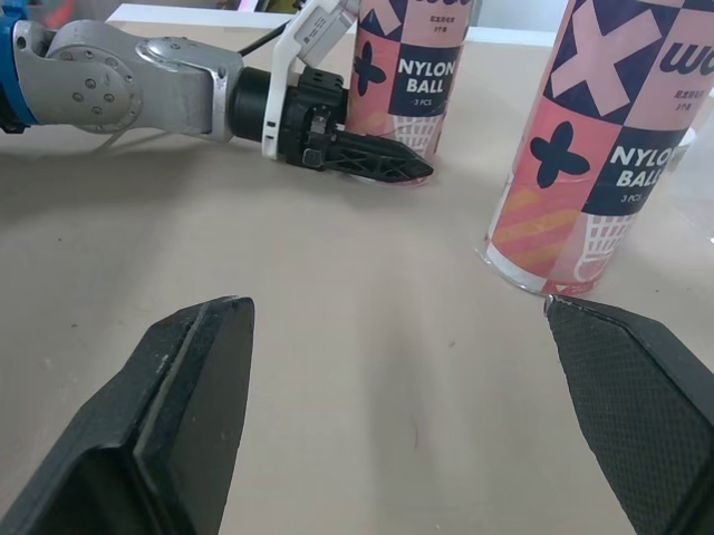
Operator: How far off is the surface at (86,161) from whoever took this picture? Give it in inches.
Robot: 11.5 in
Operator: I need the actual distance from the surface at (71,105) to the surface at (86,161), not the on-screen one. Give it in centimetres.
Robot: 3.9 cm
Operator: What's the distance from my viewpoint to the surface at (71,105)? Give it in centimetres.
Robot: 26.6 cm
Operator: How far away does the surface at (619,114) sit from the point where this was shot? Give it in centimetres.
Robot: 17.6 cm
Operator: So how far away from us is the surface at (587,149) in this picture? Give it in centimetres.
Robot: 18.8 cm
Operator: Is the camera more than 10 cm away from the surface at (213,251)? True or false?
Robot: true
